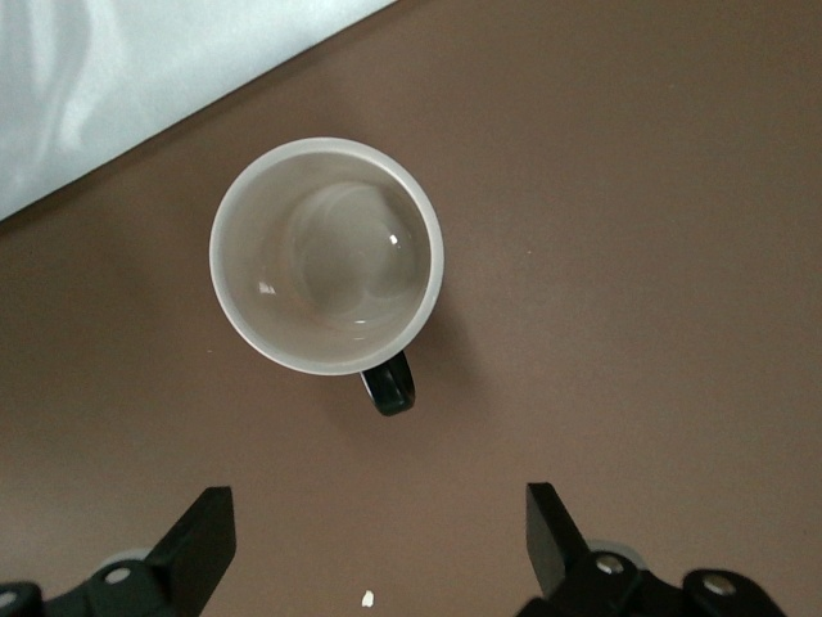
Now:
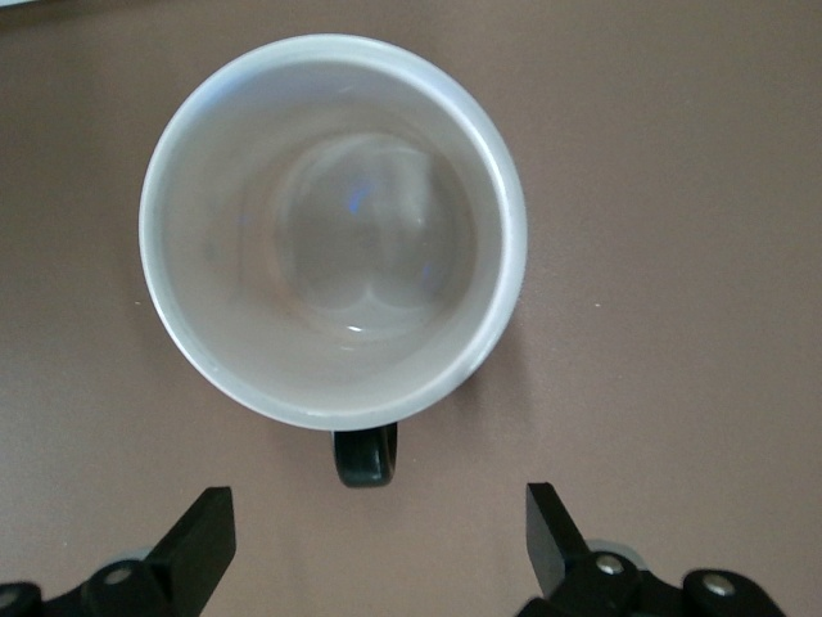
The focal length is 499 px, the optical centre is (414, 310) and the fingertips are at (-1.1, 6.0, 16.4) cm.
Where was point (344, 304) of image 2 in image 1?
[351, 306]
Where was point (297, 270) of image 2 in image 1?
[311, 292]
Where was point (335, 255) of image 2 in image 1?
[335, 274]
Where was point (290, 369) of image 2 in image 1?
[326, 349]
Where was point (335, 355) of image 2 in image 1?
[354, 344]
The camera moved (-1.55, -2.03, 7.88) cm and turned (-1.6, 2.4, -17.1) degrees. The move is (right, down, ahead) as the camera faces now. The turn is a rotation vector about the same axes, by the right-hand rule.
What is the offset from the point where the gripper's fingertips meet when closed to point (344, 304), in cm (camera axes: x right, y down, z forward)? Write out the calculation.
Match in image 1: (351, 306)
Lens distortion: small
With the camera's turn undone = (351, 306) rotated by (1.6, -2.4, 17.1) degrees = (336, 271)
Shift in y = 271 − 304 = -33 px
Pixels from centre = 271 − 310 = -39 px
Depth = (focal length × move down − pixels from centre × move ahead) / shift = (499 × (-2.03) − (-39) × 7.88) / (-33) = (-1012.97 − (-307.32)) / (-33) = -705.65 / (-33) = 21.4 cm
Right of the camera = (x − centre x) × depth / focal length = (344 − 414) × 21.4 / 499 = -3.0 cm
Down from the camera = (y − centre y) × depth / focal length = (304 − 310) × 21.4 / 499 = -0.3 cm
From the fingertips = (right, down, depth) − fingertips = (-3.0, -0.3, 21.4) − (-1.1, 6.0, 16.4) = (-1.9, -6.3, 5.0) cm
Between the fingers? no
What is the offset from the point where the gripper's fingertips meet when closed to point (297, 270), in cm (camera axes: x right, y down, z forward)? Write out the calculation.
Match in image 1: (311, 292)
Lens distortion: small
With the camera's turn undone = (311, 292) rotated by (1.6, -2.4, 17.1) degrees = (301, 245)
Shift in y = 245 − 270 = -25 px
Pixels from centre = 245 − 310 = -65 px
Depth = (focal length × move down − pixels from centre × move ahead) / shift = (499 × (-2.03) − (-65) × 7.88) / (-25) = (-1012.97 − (-512.2)) / (-25) = -500.77 / (-25) = 20.0 cm
Right of the camera = (x − centre x) × depth / focal length = (297 − 414) × 20.0 / 499 = -4.7 cm
Down from the camera = (y − centre y) × depth / focal length = (270 − 310) × 20.0 / 499 = -1.6 cm
From the fingertips = (right, down, depth) − fingertips = (-4.7, -1.6, 20.0) − (-1.1, 6.0, 16.4) = (-3.6, -7.6, 3.6) cm
Between the fingers? no
